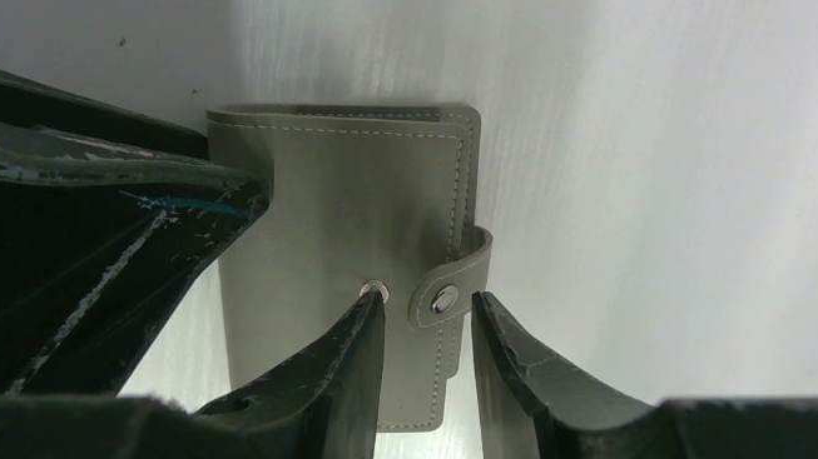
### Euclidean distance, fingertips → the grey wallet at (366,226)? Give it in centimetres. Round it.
3 cm

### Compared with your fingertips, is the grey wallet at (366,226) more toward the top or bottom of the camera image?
top

